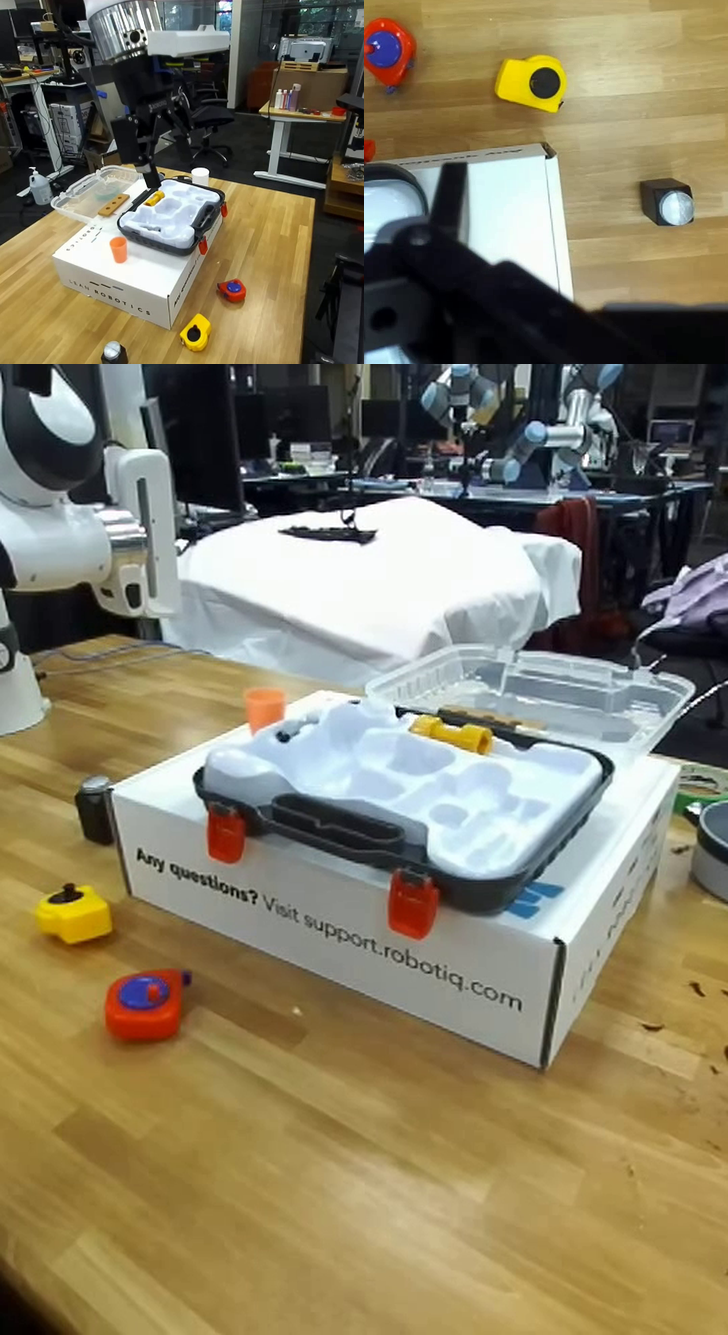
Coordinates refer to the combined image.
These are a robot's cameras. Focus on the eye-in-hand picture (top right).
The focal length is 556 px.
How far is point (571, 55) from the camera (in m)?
0.558
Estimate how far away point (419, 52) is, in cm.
55.6
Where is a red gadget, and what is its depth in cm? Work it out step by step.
Pixel: (384, 50)
Endpoints: (365, 28), (406, 71)
Span in pixels = √((406 - 365)² + (71 - 28)²) = 59 px
Actual span ≈ 5.7 cm
Distance = focal length · actual span / span in pixels = 556 · 5.7 / 59 = 53.7 cm
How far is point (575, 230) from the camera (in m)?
0.566
